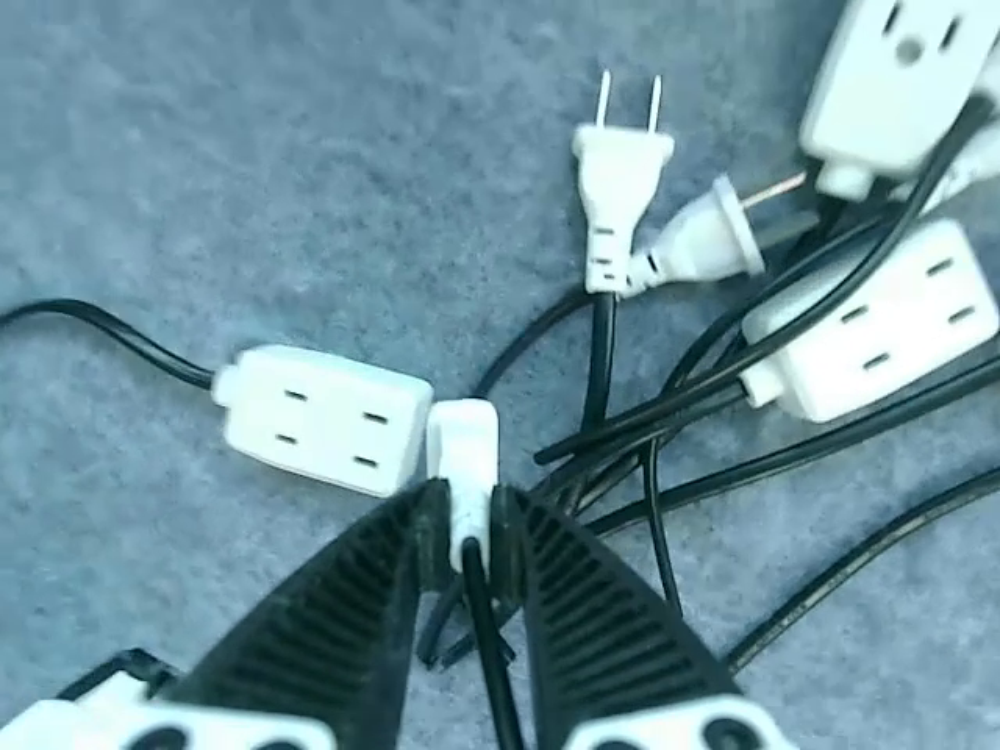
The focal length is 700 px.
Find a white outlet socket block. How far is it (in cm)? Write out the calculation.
Location: (330, 413)
Edges: (300, 473), (333, 355)
Span in the image = sqrt((333 - 300)^2 + (473 - 355)^2) = 123 px
Real span: about 3.5 cm
Depth = focal length * real span / span in the image = 700 * 3.5 / 123 = 19.9 cm
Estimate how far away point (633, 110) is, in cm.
19.0
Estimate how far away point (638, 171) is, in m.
0.180
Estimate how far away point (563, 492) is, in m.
0.187
